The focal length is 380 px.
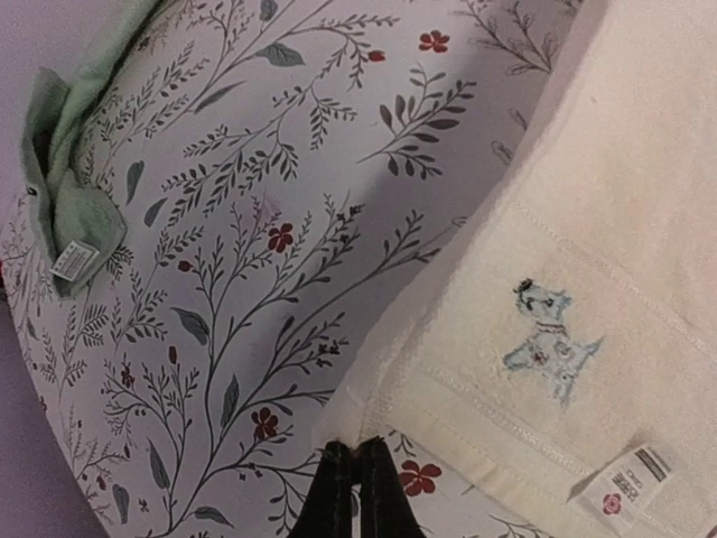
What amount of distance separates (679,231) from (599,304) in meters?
0.055

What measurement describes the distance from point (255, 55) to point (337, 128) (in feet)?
0.287

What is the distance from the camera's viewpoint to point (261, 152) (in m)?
0.194

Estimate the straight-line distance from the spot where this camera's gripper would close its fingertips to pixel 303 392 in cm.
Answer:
7.6

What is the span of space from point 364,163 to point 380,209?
24 mm

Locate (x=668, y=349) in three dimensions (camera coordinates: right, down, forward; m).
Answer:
(0.129, 0.035, 0.119)

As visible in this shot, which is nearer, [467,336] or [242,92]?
[467,336]

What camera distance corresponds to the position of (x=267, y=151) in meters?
0.193

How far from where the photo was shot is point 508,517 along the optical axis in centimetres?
12.7

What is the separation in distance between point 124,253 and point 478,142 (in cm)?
22.0

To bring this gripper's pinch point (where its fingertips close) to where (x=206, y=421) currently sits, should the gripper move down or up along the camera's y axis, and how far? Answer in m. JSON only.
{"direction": "down", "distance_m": 0.032}

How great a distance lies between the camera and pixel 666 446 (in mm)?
110

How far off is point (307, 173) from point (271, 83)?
2.65 inches

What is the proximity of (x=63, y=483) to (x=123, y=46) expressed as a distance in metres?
0.379

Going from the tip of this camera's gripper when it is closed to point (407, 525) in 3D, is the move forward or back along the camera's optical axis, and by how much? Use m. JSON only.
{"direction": "back", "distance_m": 0.036}

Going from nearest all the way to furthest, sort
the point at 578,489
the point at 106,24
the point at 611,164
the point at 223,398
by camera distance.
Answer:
1. the point at 578,489
2. the point at 611,164
3. the point at 223,398
4. the point at 106,24

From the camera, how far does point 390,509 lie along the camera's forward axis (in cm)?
6.2

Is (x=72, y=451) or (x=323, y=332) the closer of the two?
(x=323, y=332)

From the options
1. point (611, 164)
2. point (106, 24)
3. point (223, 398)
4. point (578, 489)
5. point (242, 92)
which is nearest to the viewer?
point (578, 489)

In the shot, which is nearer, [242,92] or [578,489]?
[578,489]

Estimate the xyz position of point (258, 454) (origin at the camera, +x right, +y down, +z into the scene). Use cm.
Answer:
(-4.8, 9.3, 16.8)

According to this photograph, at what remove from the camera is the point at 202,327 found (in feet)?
0.620

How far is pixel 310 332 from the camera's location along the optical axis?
0.169 m

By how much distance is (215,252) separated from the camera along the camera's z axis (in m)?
0.193

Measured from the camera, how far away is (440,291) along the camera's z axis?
0.157 m

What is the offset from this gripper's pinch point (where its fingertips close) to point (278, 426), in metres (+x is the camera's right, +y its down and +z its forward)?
(-0.036, 0.025, 0.073)

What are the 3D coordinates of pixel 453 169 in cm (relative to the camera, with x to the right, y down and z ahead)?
(4.3, -4.1, 15.9)
